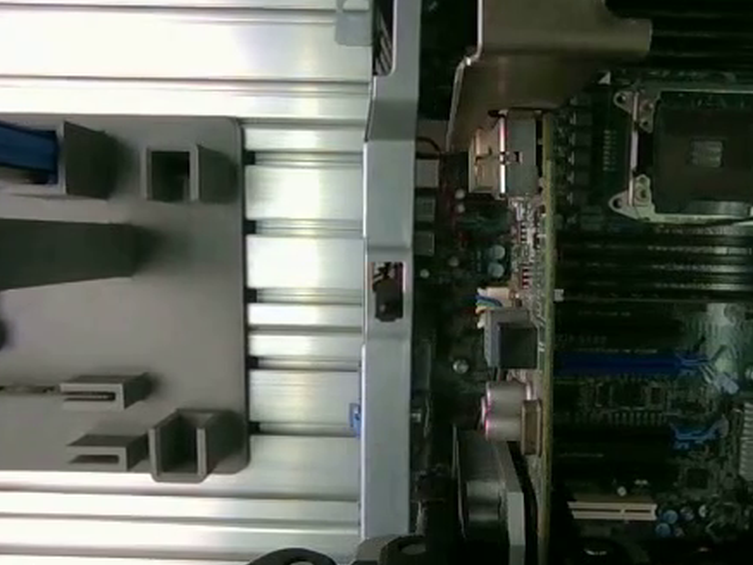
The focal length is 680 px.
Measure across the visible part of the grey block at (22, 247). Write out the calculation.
Physical size ~ 2.7 cm
Endpoints: (22, 221), (22, 286)
Size in pixels = 286 - 221 = 65 px
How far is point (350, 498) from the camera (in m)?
0.406
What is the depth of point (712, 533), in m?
0.387
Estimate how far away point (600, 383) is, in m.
0.380
